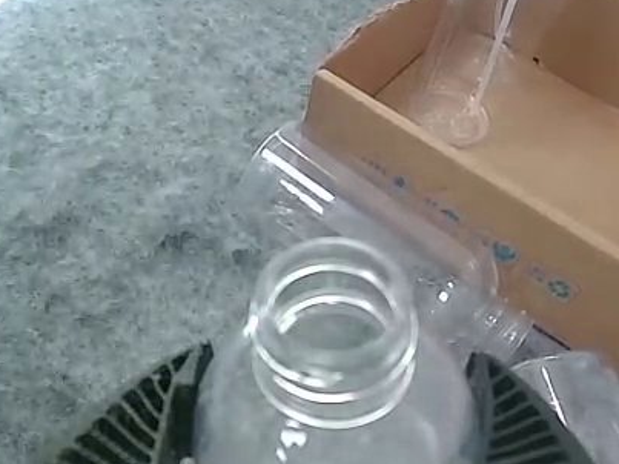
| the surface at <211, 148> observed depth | 30.2 cm |
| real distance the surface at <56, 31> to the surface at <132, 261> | 13.8 cm |
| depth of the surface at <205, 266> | 26.6 cm |
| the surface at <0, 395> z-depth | 22.4 cm |
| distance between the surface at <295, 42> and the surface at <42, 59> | 12.4 cm |
